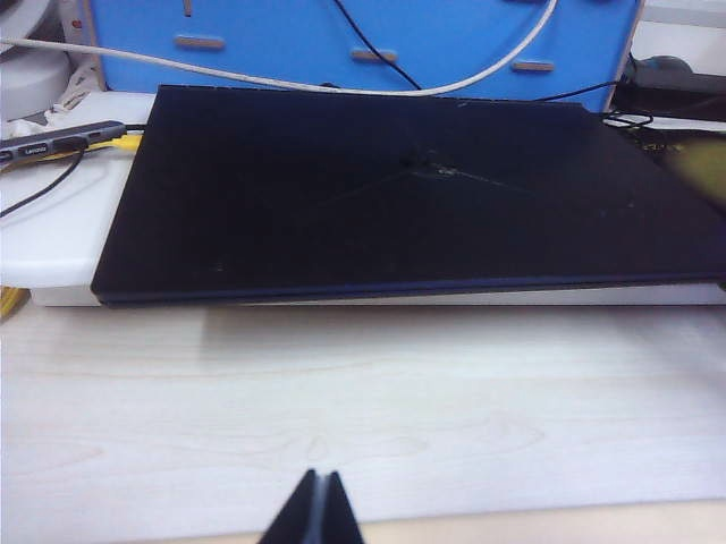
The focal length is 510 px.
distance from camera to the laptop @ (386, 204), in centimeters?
About 29.9 centimeters.
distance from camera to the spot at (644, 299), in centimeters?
About 34.5 centimeters.
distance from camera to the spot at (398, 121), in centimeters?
About 40.1 centimeters.
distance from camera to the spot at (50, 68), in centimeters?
About 46.2 centimeters.
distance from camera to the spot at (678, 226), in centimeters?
About 31.3 centimeters.
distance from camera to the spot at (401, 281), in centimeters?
About 24.4 centimeters.
